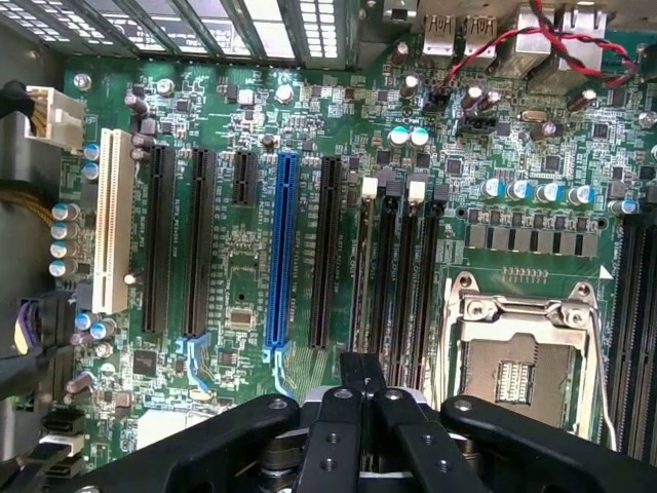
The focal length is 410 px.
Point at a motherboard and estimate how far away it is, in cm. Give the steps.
Position in the image: (293, 220)
Opposite edges: (53, 263), (621, 231)
Size in the image = √((621 - 53)² + (263 - 231)²) = 569 px
Actual size ≈ 27.3 cm
Distance = focal length · actual size / size in the image = 410 · 27.3 / 569 = 19.7 cm
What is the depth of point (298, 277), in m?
0.198
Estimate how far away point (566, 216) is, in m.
0.191
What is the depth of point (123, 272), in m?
0.195
